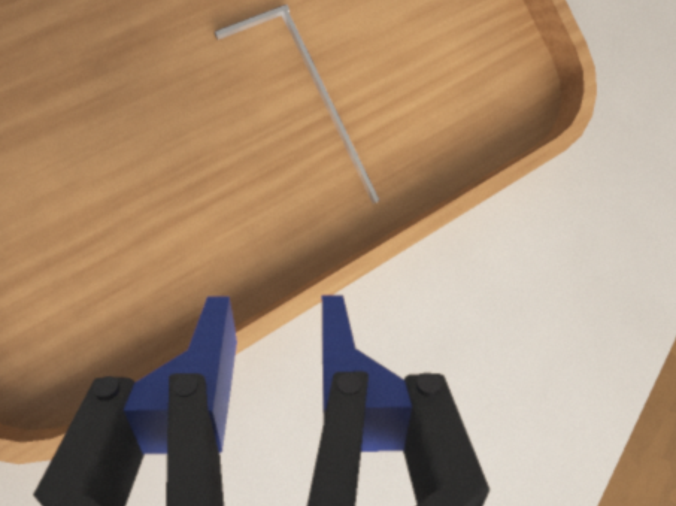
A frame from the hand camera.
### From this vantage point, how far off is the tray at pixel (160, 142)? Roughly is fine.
approximately 18 cm

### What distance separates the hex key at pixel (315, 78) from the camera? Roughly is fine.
approximately 20 cm

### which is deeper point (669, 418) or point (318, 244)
point (669, 418)

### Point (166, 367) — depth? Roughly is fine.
approximately 11 cm

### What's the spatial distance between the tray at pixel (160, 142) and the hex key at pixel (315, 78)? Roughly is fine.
approximately 6 cm

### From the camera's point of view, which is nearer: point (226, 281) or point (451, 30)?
point (226, 281)

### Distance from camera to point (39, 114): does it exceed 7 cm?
yes

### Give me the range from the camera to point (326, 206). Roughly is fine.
approximately 20 cm

